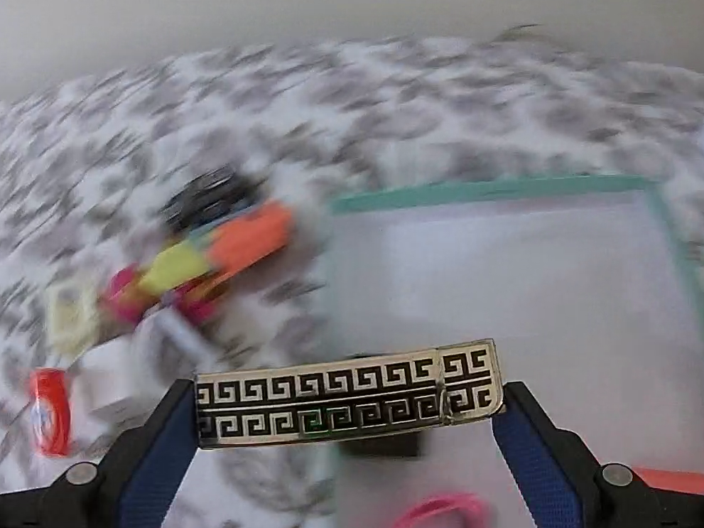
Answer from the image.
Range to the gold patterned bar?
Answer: 100 mm or so.
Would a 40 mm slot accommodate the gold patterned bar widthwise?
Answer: Yes
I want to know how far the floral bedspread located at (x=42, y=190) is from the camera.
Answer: It's roughly 381 mm from the lens.
